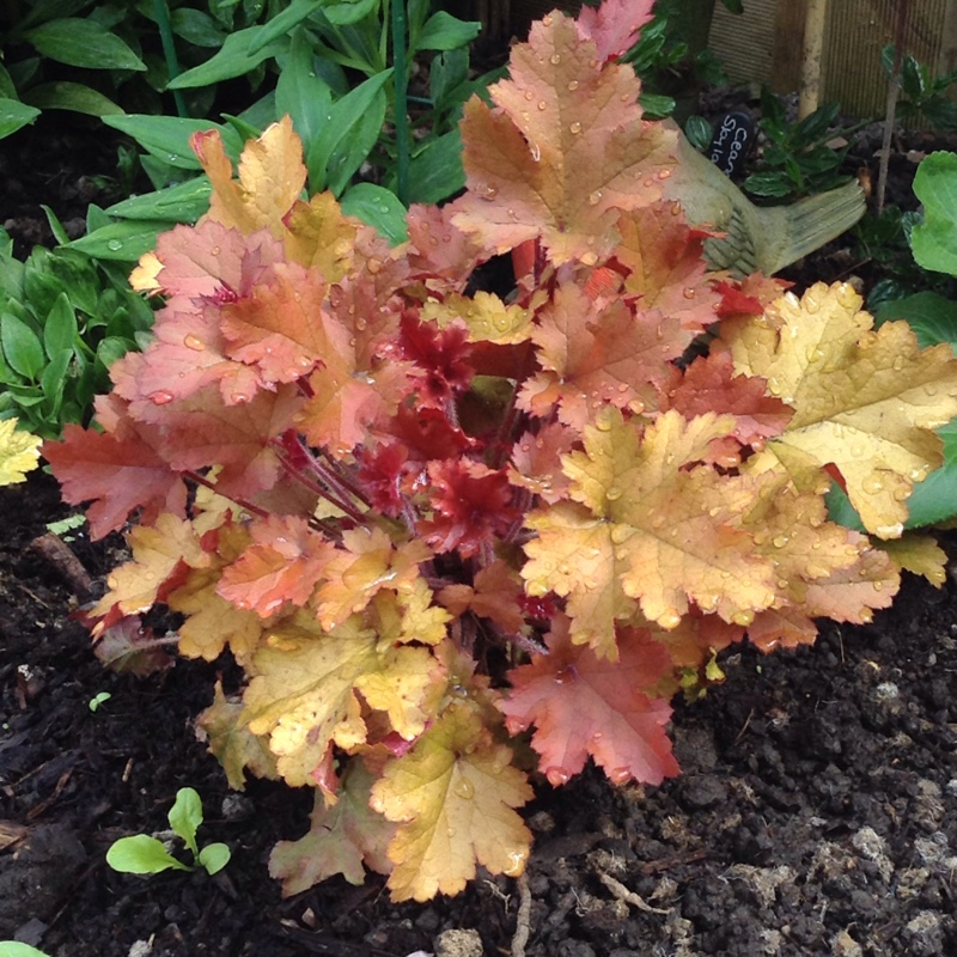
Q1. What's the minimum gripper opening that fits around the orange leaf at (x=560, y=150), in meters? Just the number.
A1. 0.092

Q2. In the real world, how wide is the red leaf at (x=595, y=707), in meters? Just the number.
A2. 0.076

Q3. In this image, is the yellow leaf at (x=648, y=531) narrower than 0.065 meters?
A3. no

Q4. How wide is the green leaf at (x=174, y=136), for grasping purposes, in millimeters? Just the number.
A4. 30

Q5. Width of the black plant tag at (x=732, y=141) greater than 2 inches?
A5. no

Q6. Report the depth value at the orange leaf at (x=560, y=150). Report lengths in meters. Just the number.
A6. 0.703

